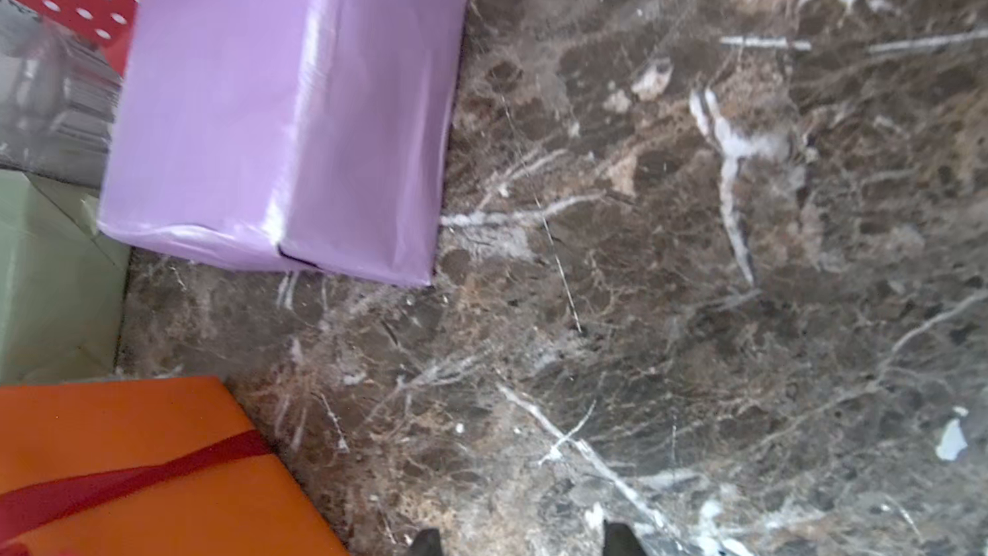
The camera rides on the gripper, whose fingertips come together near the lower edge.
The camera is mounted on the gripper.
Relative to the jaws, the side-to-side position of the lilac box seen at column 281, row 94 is 85 mm left.
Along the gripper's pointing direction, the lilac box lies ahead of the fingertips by 103 mm.
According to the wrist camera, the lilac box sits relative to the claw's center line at 77 mm up.
